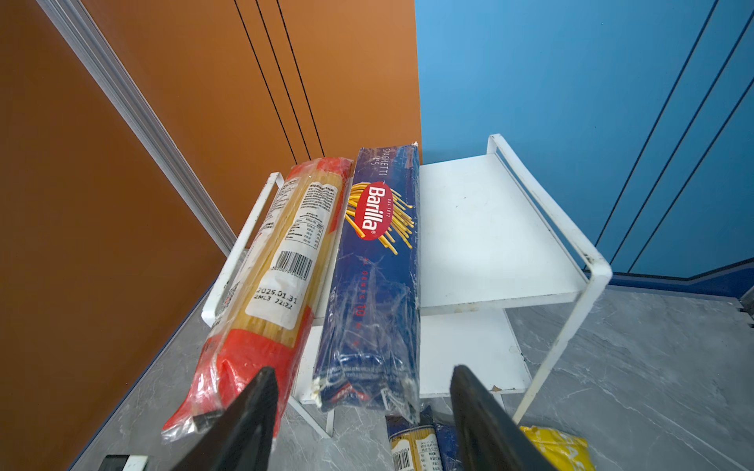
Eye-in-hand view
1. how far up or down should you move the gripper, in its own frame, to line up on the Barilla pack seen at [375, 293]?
2.1 cm down
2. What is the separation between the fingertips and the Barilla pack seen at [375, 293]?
approx 7.2 cm
